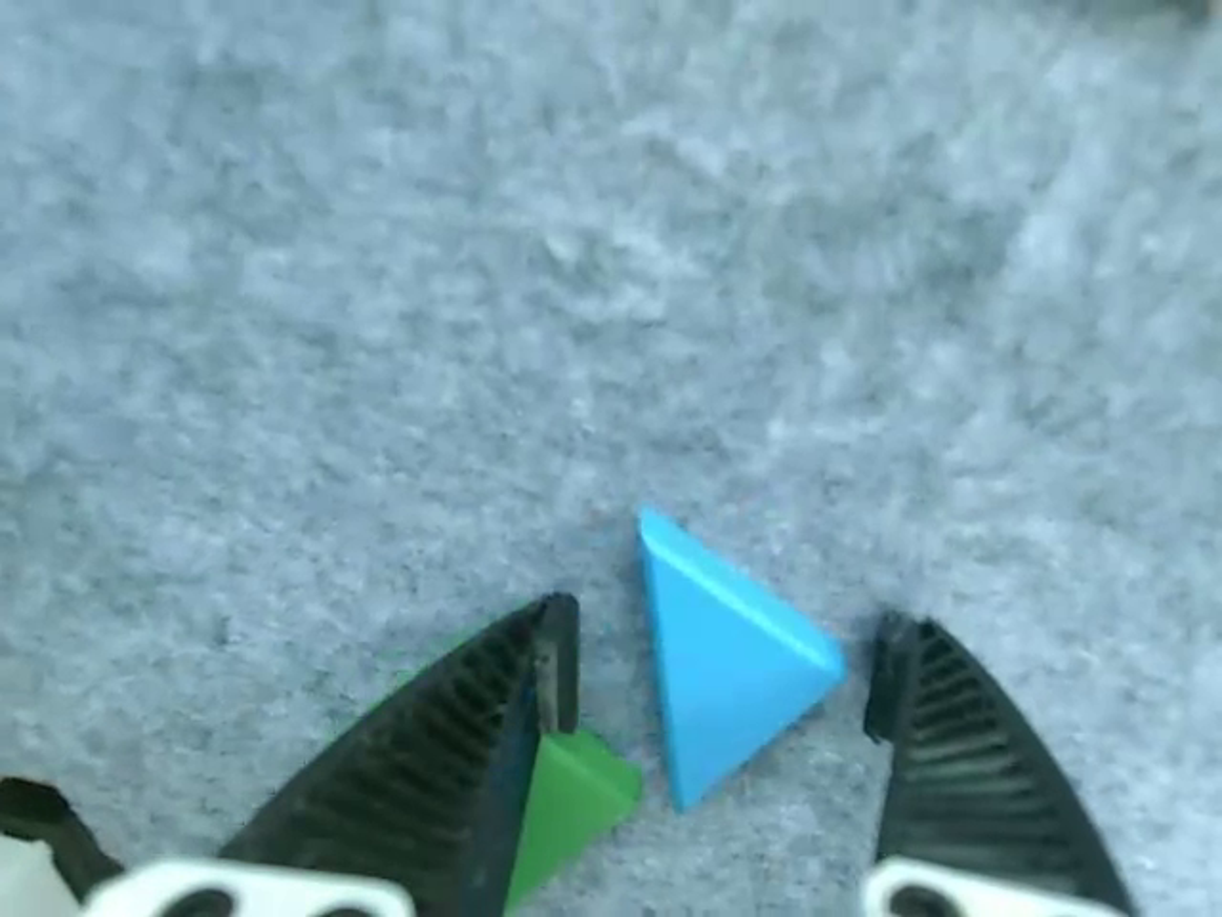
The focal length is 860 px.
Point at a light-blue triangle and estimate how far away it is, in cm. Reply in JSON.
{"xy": [745, 660], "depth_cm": 10.7}
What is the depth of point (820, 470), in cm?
10.8
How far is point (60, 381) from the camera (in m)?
0.11
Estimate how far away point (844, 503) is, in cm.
11.0
